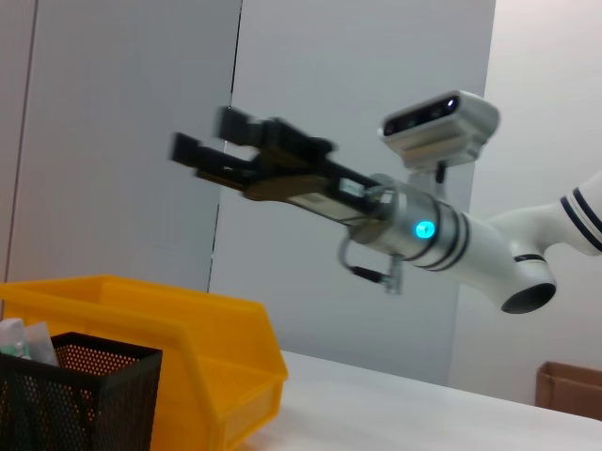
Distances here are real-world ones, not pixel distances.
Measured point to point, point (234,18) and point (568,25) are 2.10 meters apart.
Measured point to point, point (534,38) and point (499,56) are 0.16 meters apart.
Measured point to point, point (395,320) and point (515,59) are 2.05 meters apart.
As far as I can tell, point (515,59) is 2.57 meters from the camera.
